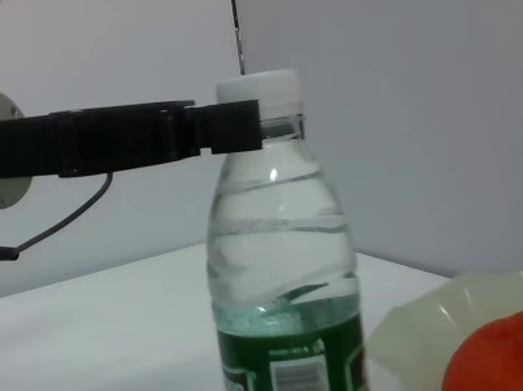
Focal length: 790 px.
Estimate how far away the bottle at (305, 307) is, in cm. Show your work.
True size ≈ 6.0 cm
Edges: (215, 319), (359, 301)
Size in the image = √((359 - 215)² + (319 - 301)²) = 145 px
Distance from the camera = focal length × true size / size in the image = 790 × 6.0 / 145 = 32.7 cm
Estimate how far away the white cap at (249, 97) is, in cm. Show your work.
True size ≈ 3.1 cm
Edges: (220, 102), (299, 91)
Size in the image = √((299 - 220)² + (102 - 91)²) = 80 px
Distance from the camera = focal length × true size / size in the image = 790 × 3.1 / 80 = 30.6 cm
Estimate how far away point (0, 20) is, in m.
0.78
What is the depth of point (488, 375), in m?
0.38
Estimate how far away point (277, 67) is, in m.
0.82
